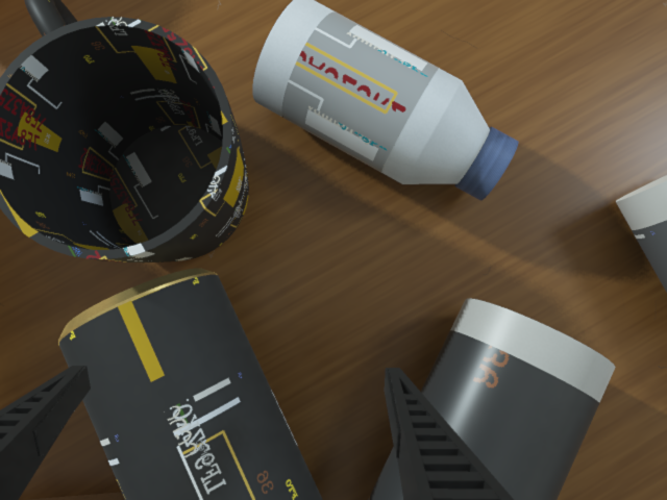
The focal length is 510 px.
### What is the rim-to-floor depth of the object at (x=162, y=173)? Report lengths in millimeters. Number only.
78

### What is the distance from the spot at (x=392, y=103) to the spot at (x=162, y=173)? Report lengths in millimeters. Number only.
118

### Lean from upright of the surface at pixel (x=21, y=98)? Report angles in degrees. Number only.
2

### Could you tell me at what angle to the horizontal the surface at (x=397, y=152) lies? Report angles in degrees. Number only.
53

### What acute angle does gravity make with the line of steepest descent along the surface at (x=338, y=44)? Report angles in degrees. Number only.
81

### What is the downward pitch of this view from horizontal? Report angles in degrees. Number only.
83

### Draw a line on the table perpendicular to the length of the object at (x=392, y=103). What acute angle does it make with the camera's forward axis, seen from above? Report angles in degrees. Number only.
30

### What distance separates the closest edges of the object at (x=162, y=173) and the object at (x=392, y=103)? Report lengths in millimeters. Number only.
16

